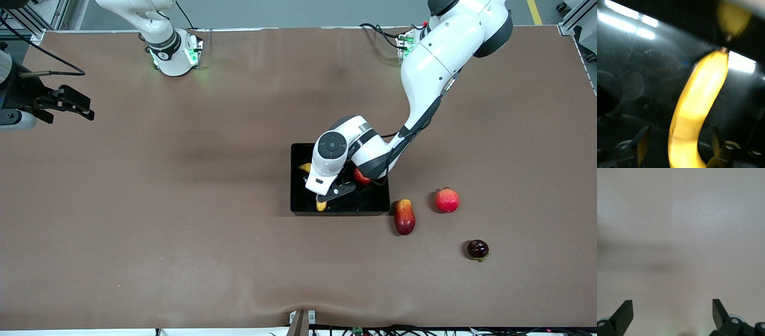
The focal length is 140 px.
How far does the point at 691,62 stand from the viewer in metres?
0.166

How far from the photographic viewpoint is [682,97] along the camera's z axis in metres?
0.143

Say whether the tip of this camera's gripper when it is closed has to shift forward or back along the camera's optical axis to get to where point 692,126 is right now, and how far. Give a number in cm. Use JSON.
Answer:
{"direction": "back", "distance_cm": 2.4}

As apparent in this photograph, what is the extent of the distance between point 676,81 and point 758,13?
0.380 ft

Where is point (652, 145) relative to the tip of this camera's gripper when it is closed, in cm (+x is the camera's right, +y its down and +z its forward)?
(-4.0, 2.2, 2.7)

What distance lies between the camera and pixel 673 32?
0.529 feet

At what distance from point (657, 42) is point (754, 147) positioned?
7.36 inches

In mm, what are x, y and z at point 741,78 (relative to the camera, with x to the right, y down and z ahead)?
(76, -7, 165)

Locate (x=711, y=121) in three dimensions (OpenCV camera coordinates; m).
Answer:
(0.041, 0.050, 0.179)

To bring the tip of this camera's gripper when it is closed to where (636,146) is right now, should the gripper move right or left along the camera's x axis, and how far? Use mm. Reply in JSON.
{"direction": "left", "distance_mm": 38}

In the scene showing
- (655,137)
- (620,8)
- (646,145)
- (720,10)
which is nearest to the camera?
(720,10)

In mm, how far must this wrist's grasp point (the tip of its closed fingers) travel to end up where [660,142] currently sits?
42

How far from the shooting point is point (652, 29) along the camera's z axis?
6.41 inches

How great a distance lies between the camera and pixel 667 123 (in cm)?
18.4

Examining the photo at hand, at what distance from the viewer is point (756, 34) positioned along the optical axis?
97 mm

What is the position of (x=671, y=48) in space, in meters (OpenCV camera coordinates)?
(-0.012, -0.043, 0.166)

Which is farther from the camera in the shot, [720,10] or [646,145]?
[646,145]

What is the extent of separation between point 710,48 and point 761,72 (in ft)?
0.232

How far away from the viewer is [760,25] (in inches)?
3.35

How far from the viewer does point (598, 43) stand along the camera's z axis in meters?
0.171

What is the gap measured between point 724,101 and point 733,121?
30mm

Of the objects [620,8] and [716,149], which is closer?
[716,149]

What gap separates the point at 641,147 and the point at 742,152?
8.9cm

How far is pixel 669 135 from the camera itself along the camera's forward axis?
15.0cm

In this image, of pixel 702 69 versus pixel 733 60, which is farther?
pixel 733 60

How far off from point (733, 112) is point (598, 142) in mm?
190

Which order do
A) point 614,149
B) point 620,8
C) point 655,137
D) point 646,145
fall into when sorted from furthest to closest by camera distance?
point 655,137 > point 620,8 > point 646,145 > point 614,149
